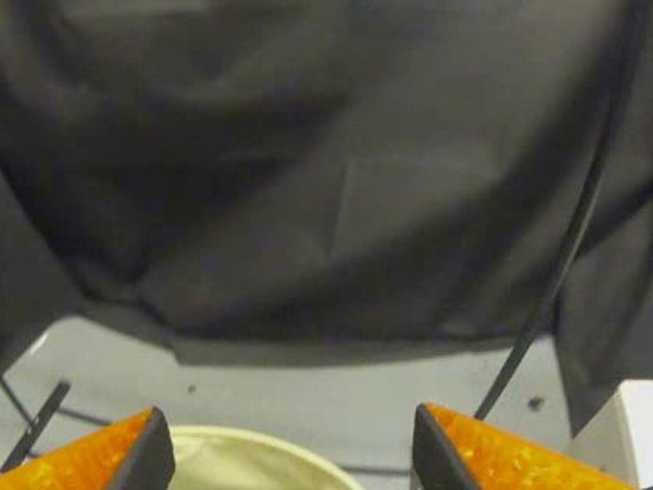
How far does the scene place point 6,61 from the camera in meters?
0.81

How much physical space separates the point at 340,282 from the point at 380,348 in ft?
1.01

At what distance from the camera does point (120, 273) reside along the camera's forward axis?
1.23m

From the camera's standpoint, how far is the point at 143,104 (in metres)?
0.89

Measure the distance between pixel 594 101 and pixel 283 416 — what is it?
109.6 cm

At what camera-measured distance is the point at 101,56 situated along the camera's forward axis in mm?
827

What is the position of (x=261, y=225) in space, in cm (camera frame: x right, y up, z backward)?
(-14.6, 4.8, -110.7)

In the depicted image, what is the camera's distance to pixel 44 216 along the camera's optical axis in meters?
1.09

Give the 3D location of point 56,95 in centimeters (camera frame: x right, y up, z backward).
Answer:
(-55.9, 34.3, -87.5)

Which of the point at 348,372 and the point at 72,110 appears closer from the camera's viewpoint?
the point at 72,110

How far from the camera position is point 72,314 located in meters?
1.34

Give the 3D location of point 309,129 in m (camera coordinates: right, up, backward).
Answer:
(-0.032, 0.260, -0.962)

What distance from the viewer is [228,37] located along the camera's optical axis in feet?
2.74

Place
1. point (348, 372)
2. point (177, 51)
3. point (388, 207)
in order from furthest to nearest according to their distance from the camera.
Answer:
point (348, 372) > point (388, 207) > point (177, 51)

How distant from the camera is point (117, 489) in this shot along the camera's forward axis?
98mm

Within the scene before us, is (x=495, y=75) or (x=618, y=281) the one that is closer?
(x=495, y=75)

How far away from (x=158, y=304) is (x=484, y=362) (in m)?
0.90

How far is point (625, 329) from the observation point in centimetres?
110.2

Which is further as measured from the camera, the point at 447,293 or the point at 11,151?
the point at 447,293

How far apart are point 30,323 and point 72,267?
0.802ft

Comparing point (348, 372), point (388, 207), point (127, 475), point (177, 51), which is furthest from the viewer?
point (348, 372)

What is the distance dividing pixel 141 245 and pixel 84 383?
48.2 cm

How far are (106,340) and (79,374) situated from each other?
0.14 m
